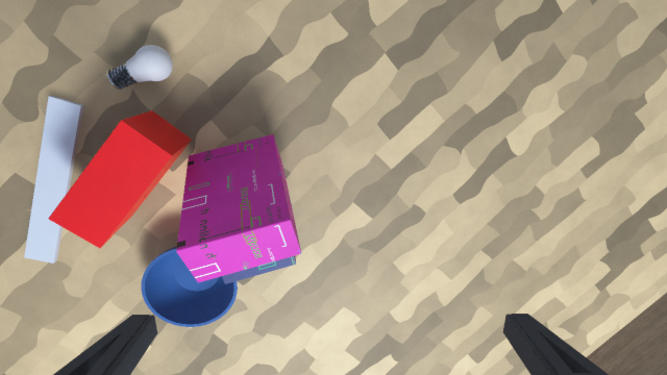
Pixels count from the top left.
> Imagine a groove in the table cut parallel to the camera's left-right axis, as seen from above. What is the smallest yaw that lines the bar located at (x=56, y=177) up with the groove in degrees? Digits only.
70
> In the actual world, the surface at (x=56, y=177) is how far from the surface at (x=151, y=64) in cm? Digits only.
13.7
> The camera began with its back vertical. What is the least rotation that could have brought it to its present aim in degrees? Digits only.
70
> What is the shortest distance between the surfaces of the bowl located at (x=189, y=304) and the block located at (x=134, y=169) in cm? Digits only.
3.9
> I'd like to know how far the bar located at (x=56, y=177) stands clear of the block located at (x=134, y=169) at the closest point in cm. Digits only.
1.8
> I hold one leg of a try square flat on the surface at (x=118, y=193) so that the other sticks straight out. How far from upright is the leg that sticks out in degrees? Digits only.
0
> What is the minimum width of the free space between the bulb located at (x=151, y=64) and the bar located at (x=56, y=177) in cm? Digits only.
3.7
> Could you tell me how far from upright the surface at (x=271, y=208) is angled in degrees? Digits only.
22
